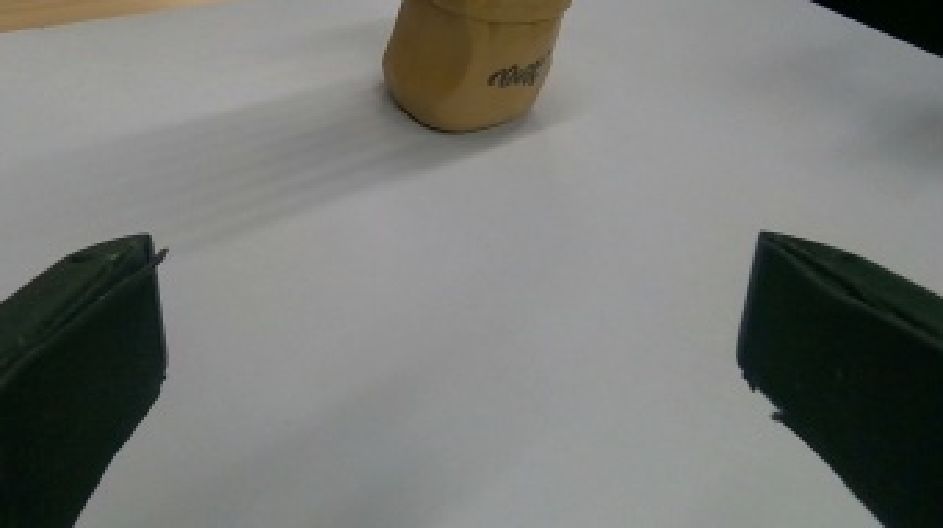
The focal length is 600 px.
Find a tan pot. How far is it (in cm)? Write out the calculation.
Location: (471, 45)
Opposite edges: (401, 8), (552, 53)
Apparent size = sqrt((552 - 401)^2 + (53 - 8)^2) = 158 px
Actual size: about 7.5 cm
Depth = focal length * actual size / apparent size = 600 * 7.5 / 158 = 28.5 cm
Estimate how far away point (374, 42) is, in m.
0.360
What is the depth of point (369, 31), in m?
0.369
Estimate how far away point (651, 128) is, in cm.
33.4
